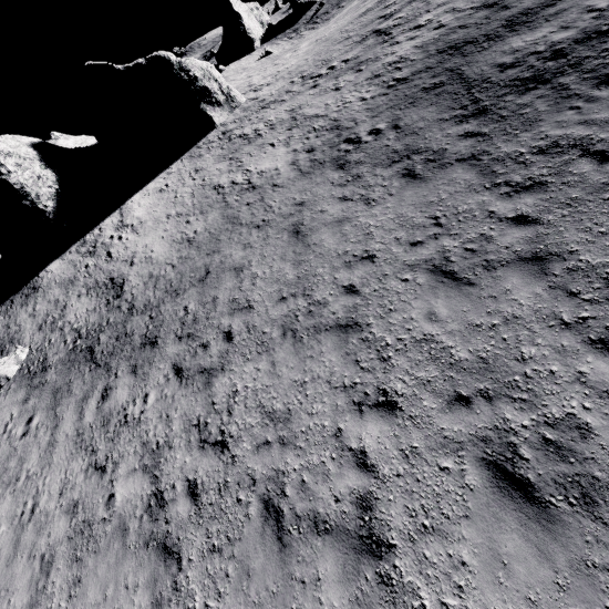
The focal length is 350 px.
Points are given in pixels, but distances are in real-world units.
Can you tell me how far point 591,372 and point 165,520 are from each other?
8575mm

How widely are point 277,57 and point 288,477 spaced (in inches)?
2002

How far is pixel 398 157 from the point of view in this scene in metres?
11.3

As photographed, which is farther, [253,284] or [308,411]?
[253,284]

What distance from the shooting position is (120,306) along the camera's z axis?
52.5 ft

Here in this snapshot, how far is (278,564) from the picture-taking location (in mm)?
6152

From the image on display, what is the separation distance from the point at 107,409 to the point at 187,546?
6.20 meters

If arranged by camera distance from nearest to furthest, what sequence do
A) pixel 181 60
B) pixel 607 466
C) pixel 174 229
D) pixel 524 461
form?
pixel 607 466, pixel 524 461, pixel 174 229, pixel 181 60

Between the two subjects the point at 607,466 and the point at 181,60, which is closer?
the point at 607,466

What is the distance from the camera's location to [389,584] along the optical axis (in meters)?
5.10

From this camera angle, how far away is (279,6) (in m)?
75.5

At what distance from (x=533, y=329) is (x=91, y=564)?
1042 centimetres

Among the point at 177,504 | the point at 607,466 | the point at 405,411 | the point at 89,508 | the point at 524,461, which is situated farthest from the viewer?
the point at 89,508

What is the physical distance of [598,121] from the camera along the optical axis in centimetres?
744

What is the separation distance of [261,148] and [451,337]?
16.0 m

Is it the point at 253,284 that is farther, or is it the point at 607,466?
the point at 253,284

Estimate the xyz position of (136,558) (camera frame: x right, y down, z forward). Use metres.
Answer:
(-3.47, 5.27, 7.83)

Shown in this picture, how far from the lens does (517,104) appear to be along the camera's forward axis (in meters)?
9.36

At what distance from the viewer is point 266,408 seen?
27.4 ft

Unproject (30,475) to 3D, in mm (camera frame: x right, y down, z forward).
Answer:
(-8450, 5259, 11675)

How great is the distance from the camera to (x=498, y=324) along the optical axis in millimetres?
6251

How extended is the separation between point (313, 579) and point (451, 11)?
2176cm

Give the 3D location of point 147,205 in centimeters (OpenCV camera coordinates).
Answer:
(-973, -624, 2233)
